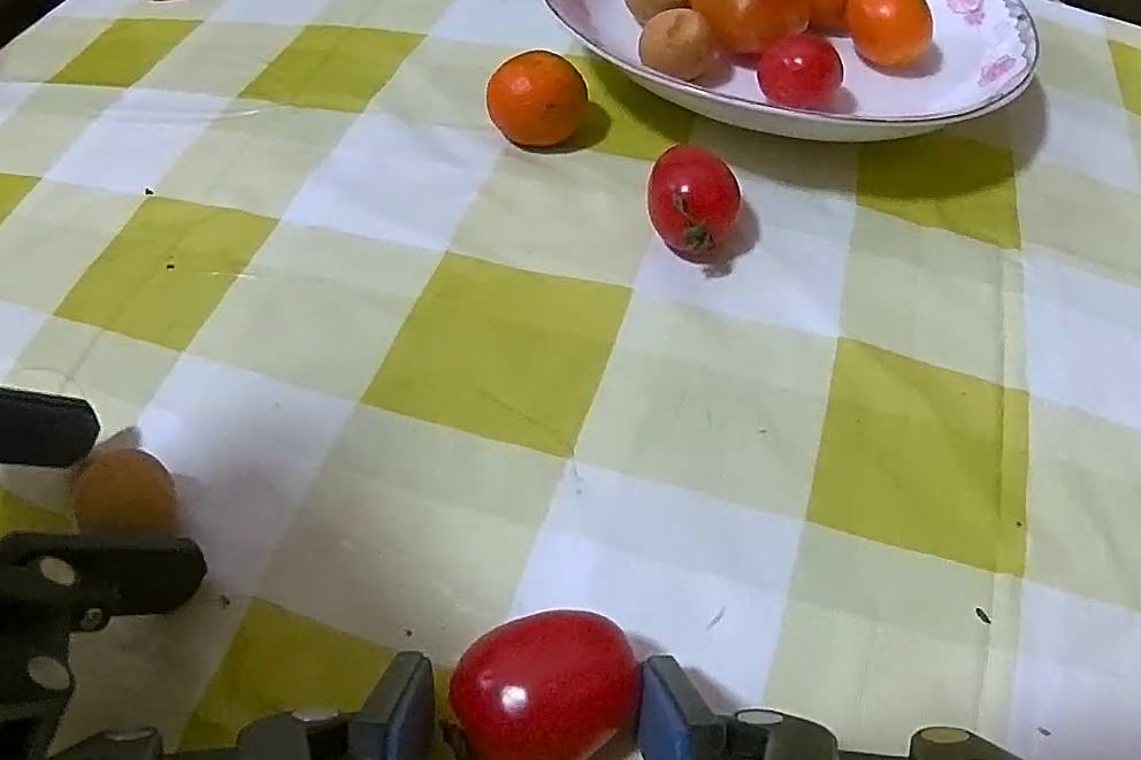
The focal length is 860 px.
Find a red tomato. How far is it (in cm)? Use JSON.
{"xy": [540, 686], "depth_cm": 13.3}
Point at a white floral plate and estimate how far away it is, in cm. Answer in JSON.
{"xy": [981, 59], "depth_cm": 25.4}
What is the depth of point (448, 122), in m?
0.27
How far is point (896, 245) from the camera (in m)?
0.23
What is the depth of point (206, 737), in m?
0.17
